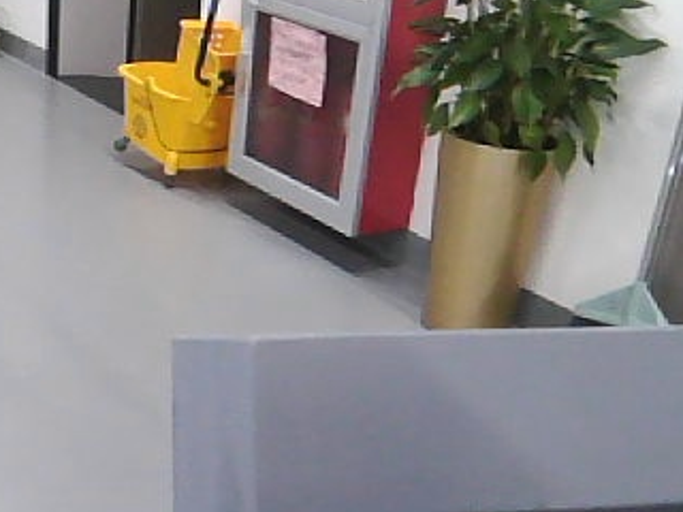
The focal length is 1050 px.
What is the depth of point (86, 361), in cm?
243.2
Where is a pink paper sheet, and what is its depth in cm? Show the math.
Position in the image: (299, 62)
Endpoints: (295, 97), (299, 27)
Span in the image = √((299 − 295)² + (97 − 27)²) = 70 px
Actual span ≈ 20.9 cm
Depth = focal length × actual span / span in the image = 1050 × 20.9 / 70 = 313.5 cm
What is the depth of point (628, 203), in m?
2.614
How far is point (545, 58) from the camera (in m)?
2.462
